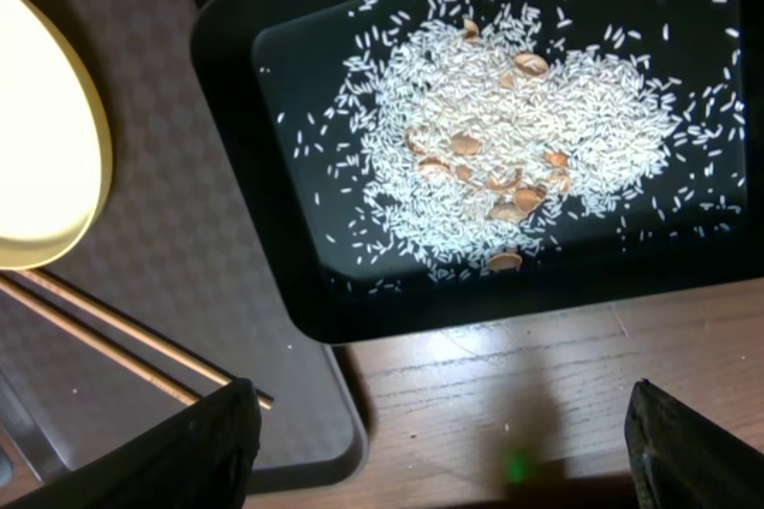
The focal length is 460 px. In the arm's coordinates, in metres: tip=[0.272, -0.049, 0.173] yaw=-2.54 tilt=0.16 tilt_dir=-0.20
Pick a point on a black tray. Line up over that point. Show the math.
Black tray: at (253, 34)
Going straight down, the gripper lands at: (473, 217)
Gap right in the image ~ -0.122 m
Gap up in the image ~ 0.098 m
Image right, in the arm's axes = (cos(yaw), sin(yaw)) = (cos(-2.54), sin(-2.54)) = (-0.824, -0.566)
Image up, in the arm's axes = (-sin(yaw), cos(yaw)) = (0.566, -0.824)
Move = gap right * image right + gap up * image up = -0.122 * (-0.824, -0.566) + 0.098 * (0.566, -0.824) = (0.156, -0.012) m
Target = tip + move = (0.272, -0.049) + (0.156, -0.012) = (0.428, -0.061) m
Distance to move = sqrt(0.156**2 + (-0.012)**2) = 0.156 m
Lined up before moving (within 0.02 m)? 0.156 >= 0.02, so no
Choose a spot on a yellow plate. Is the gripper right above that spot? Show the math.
Yellow plate: at (50, 136)
Going straight down, the gripper lands at: (473, 217)
Gap right in the image ~ -0.269 m
Gap up in the image ~ 0.043 m
Image right, in the arm's axes = (cos(yaw), sin(yaw)) = (cos(-2.54), sin(-2.54)) = (-0.824, -0.566)
Image up, in the arm's axes = (-sin(yaw), cos(yaw)) = (0.566, -0.824)
Move = gap right * image right + gap up * image up = -0.269 * (-0.824, -0.566) + 0.043 * (0.566, -0.824) = (0.246, 0.117) m
Target = tip + move = (0.272, -0.049) + (0.246, 0.117) = (0.518, 0.068) m
Distance to move = sqrt(0.246**2 + 0.117**2) = 0.272 m
Lined up (within 0.02 m)? 0.272 >= 0.02, so no
